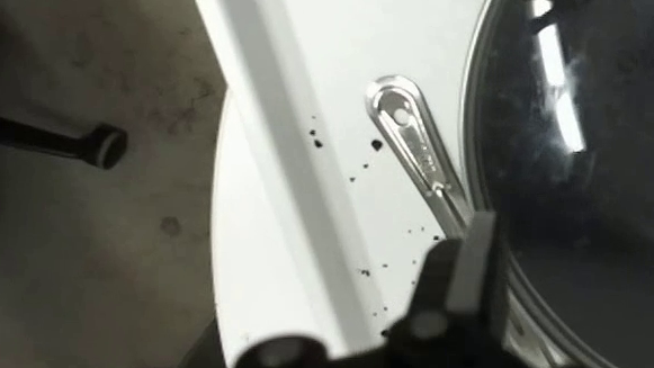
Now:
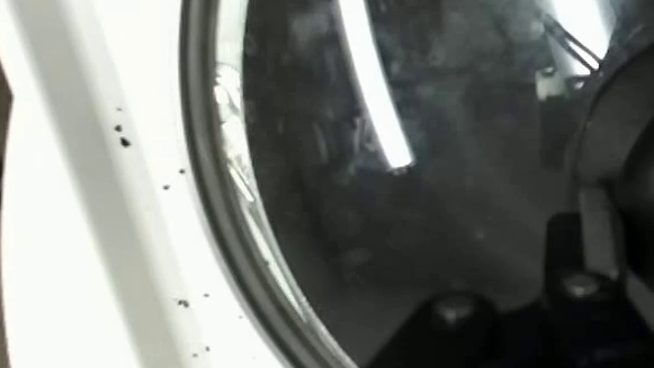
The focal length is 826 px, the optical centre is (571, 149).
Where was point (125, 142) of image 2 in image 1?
[318, 143]
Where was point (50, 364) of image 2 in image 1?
[252, 322]
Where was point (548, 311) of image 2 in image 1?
on the gripper
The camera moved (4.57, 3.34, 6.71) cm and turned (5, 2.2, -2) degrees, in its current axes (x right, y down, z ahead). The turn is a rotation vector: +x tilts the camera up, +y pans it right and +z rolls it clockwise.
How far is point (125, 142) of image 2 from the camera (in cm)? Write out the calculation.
Same point in image 1: (318, 143)
Lens distortion: small
Corrected for the turn = (318, 143) rotated by (-5, -2.2, 2) degrees = (281, 206)
Shift in x = 281 - 125 = 156 px
Pixels from centre = 281 - 571 = -290 px
Depth = (focal length * move right - pixels from centre * move ahead) / shift = (826 * 4.57 - (-290) * 6.71) / 156 = (3774.82 - (-1945.9)) / 156 = 5720.72 / 156 = 36.7 cm
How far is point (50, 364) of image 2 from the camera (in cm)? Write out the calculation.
Same point in image 1: (252, 322)
Lens distortion: small
Corrected for the turn = (252, 322) rotated by (-5, -2.2, 2) degrees = (200, 390)
Shift in x = 200 - 50 = 150 px
Pixels from centre = 200 - 571 = -371 px
Depth = (focal length * move right - pixels from centre * move ahead) / shift = (826 * 4.57 - (-371) * 6.71) / 150 = (3774.82 - (-2489.41)) / 150 = 6264.23 / 150 = 41.8 cm
